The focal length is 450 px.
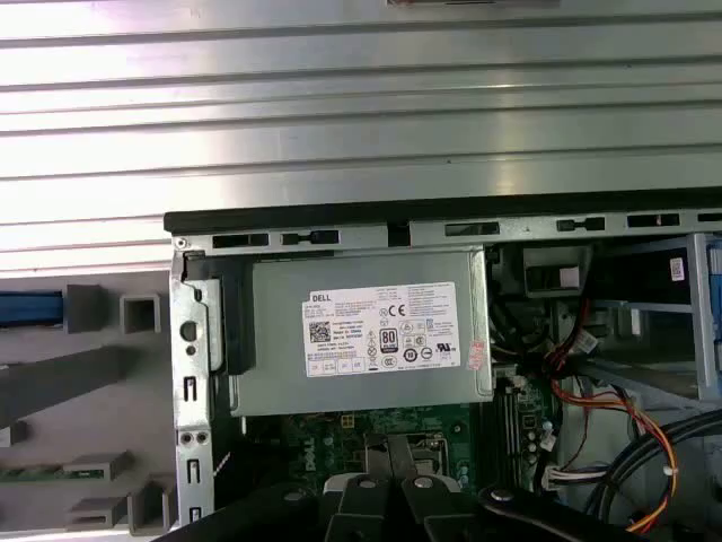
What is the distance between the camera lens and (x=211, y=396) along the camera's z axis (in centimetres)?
20.8

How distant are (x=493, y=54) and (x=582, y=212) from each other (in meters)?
0.24

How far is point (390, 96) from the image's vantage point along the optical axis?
1.282 ft

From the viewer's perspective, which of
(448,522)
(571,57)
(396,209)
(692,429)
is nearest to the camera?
(448,522)

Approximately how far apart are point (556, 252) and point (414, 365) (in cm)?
9.3

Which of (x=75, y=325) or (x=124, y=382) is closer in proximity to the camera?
(x=75, y=325)

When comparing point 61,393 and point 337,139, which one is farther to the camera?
point 337,139

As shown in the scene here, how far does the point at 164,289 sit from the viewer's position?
0.38 m

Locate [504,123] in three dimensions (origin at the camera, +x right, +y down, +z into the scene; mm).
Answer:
(127, -135, 392)

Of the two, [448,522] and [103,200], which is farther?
[103,200]

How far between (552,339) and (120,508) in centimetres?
37.4

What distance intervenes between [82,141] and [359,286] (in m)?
0.31

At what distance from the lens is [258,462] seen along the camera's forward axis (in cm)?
26.9

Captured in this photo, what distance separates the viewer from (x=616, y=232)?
0.22m

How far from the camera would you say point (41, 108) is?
383 mm

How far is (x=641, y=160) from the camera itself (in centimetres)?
39.3

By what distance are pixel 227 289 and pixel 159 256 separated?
20.3 cm

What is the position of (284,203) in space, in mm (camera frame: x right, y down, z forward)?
(-66, -63, 385)

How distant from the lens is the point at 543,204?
0.709 feet

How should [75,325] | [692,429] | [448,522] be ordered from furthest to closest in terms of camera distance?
[75,325] > [692,429] > [448,522]

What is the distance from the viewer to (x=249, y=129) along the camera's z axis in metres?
0.39

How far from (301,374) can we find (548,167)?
11.66 inches

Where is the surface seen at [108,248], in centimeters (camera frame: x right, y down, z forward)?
(-21.7, -2.4, 38.0)
